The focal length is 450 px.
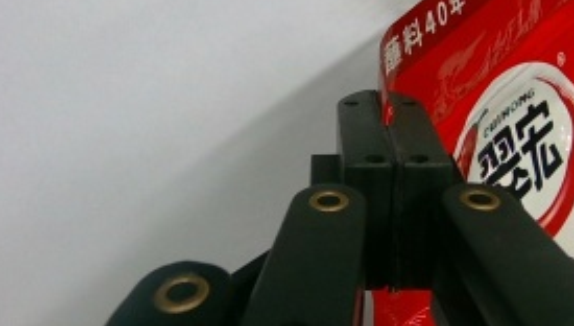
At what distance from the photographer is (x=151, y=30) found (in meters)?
0.205

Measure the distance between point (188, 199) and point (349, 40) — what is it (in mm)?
102

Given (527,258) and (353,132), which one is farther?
(353,132)

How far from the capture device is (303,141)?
0.189m

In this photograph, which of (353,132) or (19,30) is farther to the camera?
(19,30)

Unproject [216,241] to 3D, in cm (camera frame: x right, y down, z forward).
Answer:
(-2.5, 2.9, 17.2)

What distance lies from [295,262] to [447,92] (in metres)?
0.092

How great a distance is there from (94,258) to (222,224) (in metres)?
0.044

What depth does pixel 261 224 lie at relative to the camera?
17.5cm

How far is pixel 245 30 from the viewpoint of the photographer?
20.8cm

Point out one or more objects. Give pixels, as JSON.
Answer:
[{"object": "red seasoning pouch", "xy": [549, 151]}]

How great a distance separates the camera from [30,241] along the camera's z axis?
0.556 ft

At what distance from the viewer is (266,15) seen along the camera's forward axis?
21.2cm

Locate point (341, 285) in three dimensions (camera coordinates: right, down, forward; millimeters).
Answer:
(7, 16, 61)

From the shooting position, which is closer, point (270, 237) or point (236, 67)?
point (270, 237)

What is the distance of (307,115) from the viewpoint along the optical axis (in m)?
0.193

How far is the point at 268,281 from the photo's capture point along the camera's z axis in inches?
2.46
